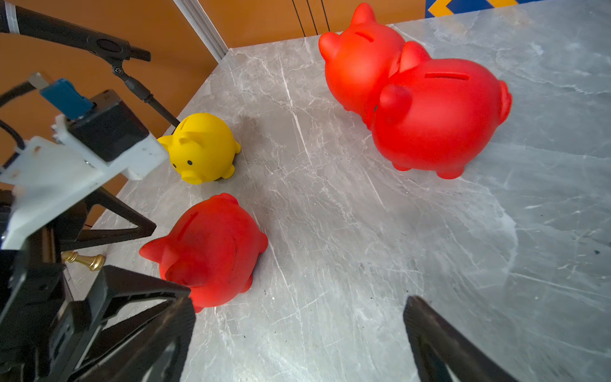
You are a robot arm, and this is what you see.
The width across the smooth yellow piggy bank seen at (202, 147) works out to 0.106 m.
The red piggy bank seen at (207, 253) has a depth from the camera of 0.216 m.
